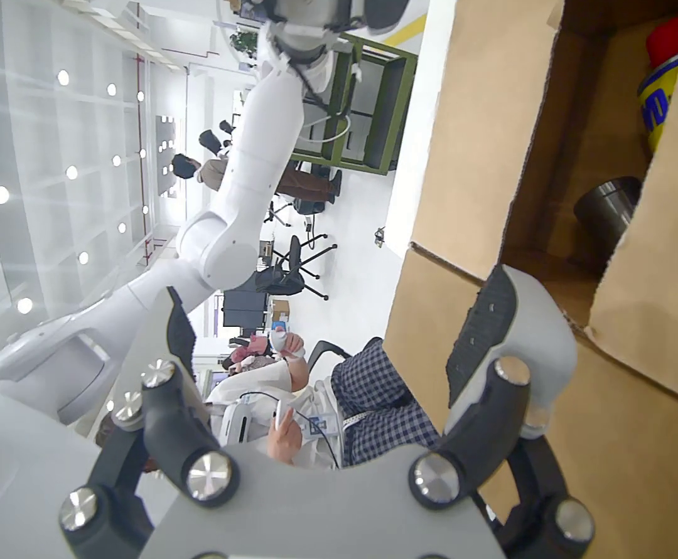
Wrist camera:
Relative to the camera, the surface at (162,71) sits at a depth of 528 cm.
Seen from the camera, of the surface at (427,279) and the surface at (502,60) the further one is the surface at (427,279).
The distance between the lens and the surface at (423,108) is 58 cm.
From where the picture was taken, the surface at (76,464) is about 25 cm away.
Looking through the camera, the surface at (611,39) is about 21 cm away.
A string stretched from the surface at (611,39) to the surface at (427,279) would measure 24 cm.
